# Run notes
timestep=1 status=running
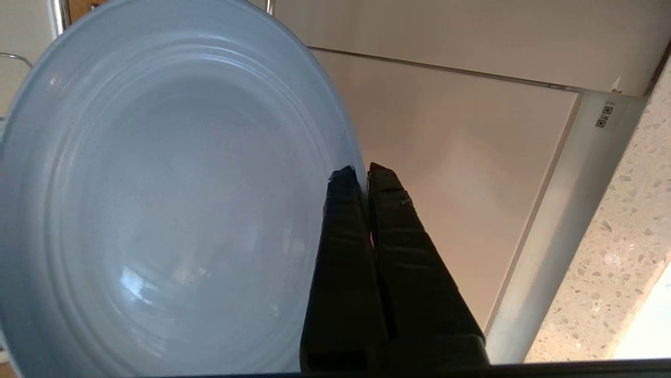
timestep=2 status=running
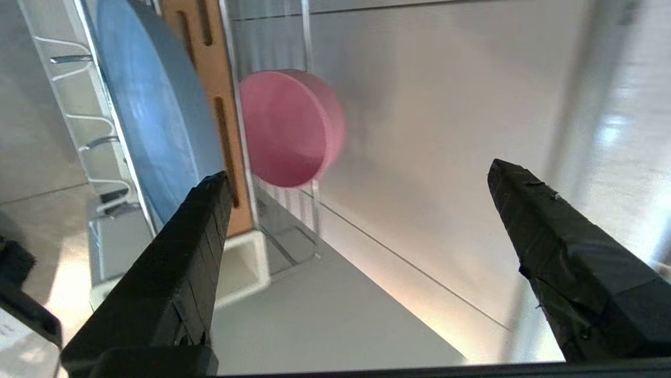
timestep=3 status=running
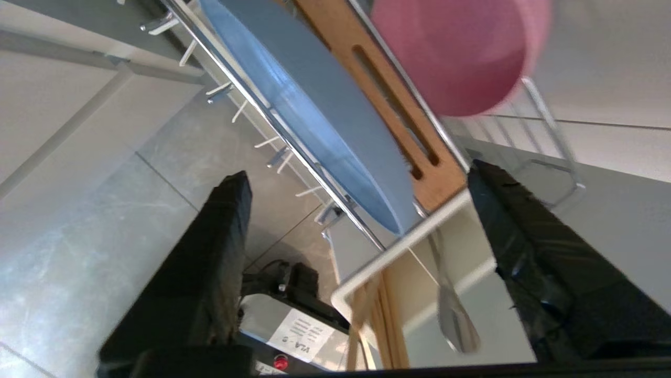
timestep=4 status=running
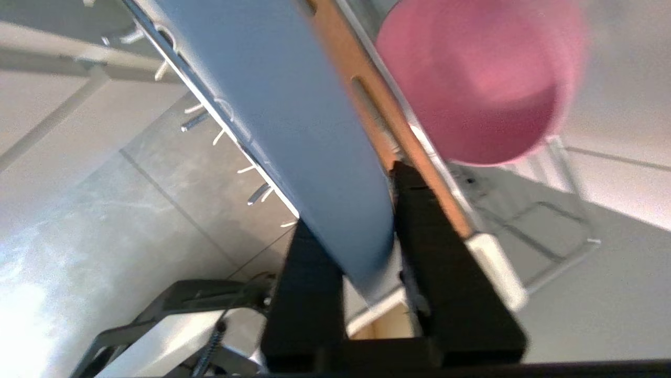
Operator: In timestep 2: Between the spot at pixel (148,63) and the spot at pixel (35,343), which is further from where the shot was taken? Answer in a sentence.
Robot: My answer is the spot at pixel (35,343).
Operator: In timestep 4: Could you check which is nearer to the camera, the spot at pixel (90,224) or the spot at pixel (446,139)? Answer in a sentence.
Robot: The spot at pixel (446,139) sits closer.
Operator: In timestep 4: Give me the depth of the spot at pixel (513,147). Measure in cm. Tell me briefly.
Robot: Somewhere near 20.4 cm.
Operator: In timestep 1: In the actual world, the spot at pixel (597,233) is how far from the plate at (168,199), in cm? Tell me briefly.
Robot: Best guess: 24.0 cm.
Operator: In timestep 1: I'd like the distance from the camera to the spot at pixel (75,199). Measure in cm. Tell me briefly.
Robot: Approximately 17.9 cm.
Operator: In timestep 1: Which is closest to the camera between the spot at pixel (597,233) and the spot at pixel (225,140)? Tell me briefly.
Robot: the spot at pixel (225,140)
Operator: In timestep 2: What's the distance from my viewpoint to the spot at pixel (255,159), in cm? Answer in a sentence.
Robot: That's 36.7 cm.
